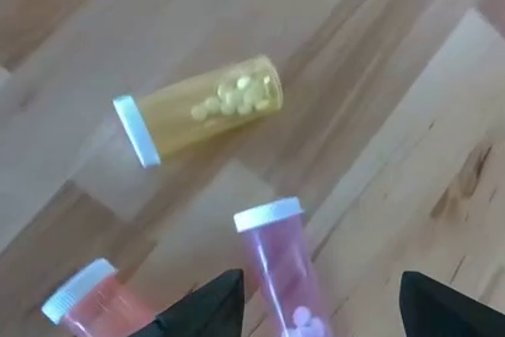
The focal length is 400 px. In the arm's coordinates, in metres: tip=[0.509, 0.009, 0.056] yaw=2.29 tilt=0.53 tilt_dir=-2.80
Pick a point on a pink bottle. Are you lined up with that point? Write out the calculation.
Pink bottle: at (290, 282)
Going straight down, the gripper lands at: (290, 286)
Error right in the image: about 0.001 m
Error up in the image: about 0.002 m
Image right, in the arm's axes = (cos(yaw), sin(yaw)) = (cos(2.29), sin(2.29)) = (-0.659, 0.752)
Image up, in the arm's axes = (-sin(yaw), cos(yaw)) = (-0.752, -0.659)
Move = error right * image right + error up * image up = 0.001 * (-0.659, 0.752) + 0.002 * (-0.752, -0.659) = (-0.002, -0.001) m
Goal = tip + move = (0.509, 0.009) + (-0.002, -0.001) = (0.507, 0.008) m
Distance to move = sqrt((-0.002)^2 + (-0.001)^2) = 0.002 m
Lined up (within 0.02 m)? 0.002 < 0.02, so yes
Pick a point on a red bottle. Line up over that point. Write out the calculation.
Red bottle: at (95, 308)
Going straight down, the gripper lands at: (290, 286)
Error right in the image: about -0.076 m
Error up in the image: about -0.008 m
Image right, in the arm's axes = (cos(yaw), sin(yaw)) = (cos(2.29), sin(2.29)) = (-0.659, 0.752)
Image up, in the arm's axes = (-sin(yaw), cos(yaw)) = (-0.752, -0.659)
Move = error right * image right + error up * image up = -0.076 * (-0.659, 0.752) + (-0.008) * (-0.752, -0.659) = (0.056, -0.052) m
Goal = tip + move = (0.509, 0.009) + (0.056, -0.052) = (0.565, -0.043) m
Distance to move = sqrt(0.056^2 + (-0.052)^2) = 0.076 m
Lined up before the move (within 0.02 m)? 0.076 >= 0.02, so no
